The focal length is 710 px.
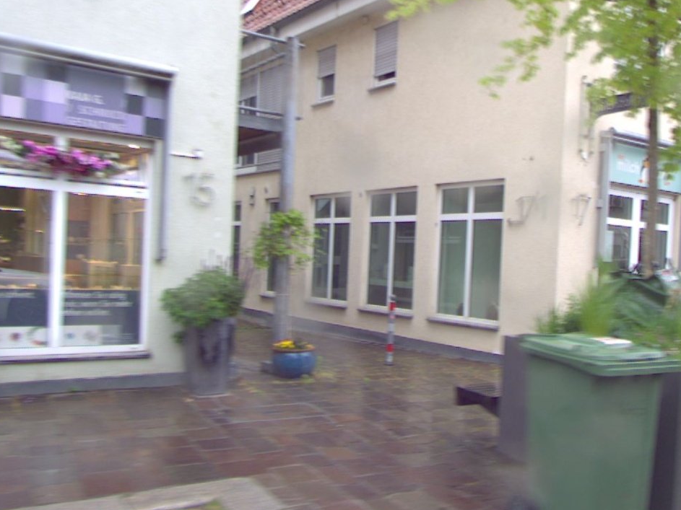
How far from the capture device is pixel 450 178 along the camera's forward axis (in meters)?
10.8

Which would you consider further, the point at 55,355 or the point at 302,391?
the point at 302,391

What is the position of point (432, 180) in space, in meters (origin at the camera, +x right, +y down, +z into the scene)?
(1.45, -1.11, 11.08)

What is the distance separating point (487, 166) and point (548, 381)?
6779 millimetres

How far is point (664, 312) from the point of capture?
437cm

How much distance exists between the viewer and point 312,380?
8.02m

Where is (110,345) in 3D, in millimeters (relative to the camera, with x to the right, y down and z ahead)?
(-2230, 855, 7022)

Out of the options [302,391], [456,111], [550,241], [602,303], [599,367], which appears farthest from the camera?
[456,111]

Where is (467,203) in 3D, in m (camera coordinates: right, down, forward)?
(1.90, -0.73, 10.50)

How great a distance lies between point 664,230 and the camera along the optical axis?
10.6 metres

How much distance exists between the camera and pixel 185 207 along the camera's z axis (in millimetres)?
7345

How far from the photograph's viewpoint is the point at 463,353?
33.5ft

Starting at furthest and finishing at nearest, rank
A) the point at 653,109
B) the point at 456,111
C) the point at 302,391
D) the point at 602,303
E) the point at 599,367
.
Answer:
the point at 456,111 → the point at 302,391 → the point at 653,109 → the point at 602,303 → the point at 599,367

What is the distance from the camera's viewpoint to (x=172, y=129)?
7.23 metres

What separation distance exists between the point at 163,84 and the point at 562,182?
5.10 m

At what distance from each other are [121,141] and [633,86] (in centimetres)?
480

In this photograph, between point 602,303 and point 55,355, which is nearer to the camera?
point 602,303

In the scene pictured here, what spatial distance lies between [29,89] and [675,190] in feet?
29.2

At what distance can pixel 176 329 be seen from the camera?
7.23 meters

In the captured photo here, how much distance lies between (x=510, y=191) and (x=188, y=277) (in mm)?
4698

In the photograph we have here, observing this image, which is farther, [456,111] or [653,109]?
[456,111]

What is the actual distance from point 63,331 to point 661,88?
549 centimetres

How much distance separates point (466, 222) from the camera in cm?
1045
